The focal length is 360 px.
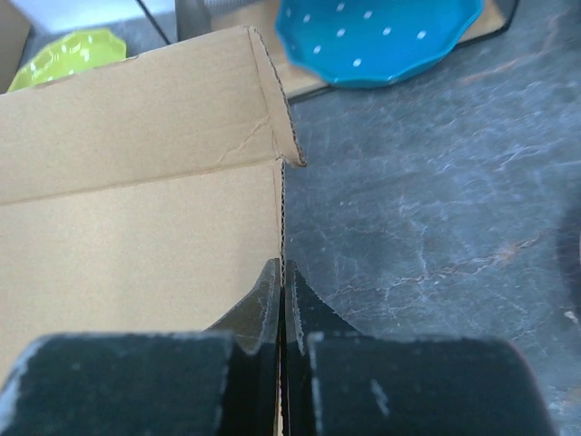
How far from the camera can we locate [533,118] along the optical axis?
30.1 centimetres

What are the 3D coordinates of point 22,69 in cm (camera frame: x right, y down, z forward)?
(-36.9, -20.6, 48.6)

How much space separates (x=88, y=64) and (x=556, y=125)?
0.547m

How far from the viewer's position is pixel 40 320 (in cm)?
21.9

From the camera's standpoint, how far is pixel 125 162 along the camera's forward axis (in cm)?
19.7

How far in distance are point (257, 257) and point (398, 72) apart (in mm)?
231

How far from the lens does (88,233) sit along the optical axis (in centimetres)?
21.2

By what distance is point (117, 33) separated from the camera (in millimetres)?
507

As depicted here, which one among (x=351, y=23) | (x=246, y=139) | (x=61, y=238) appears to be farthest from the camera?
(x=351, y=23)

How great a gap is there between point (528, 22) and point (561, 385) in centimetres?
31.9

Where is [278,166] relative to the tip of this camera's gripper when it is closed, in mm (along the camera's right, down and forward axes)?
(-3, -46, 25)

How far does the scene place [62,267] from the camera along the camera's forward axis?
216mm

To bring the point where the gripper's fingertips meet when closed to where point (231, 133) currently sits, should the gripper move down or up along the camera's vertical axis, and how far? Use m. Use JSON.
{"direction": "up", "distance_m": 0.063}

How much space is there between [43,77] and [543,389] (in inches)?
25.65

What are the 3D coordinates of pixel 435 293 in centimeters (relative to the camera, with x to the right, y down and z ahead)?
(11.3, 5.8, 27.1)

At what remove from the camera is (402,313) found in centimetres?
27.2

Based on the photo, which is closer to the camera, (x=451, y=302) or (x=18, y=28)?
(x=451, y=302)

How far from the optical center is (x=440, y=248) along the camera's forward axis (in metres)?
0.282

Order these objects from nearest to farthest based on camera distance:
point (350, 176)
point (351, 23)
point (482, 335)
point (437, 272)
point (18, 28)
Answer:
point (482, 335)
point (437, 272)
point (350, 176)
point (351, 23)
point (18, 28)

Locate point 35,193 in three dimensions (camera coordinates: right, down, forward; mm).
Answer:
(-169, -17, 235)

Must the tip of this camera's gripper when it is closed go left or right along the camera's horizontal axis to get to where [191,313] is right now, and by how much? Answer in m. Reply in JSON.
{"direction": "left", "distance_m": 0.046}

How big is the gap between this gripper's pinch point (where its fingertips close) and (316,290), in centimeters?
15.4

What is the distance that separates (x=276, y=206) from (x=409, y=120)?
22.0cm

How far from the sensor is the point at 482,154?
30.1cm

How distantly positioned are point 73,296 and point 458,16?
38.3 cm

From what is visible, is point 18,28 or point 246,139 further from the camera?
point 18,28

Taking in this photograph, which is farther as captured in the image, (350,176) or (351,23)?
(351,23)
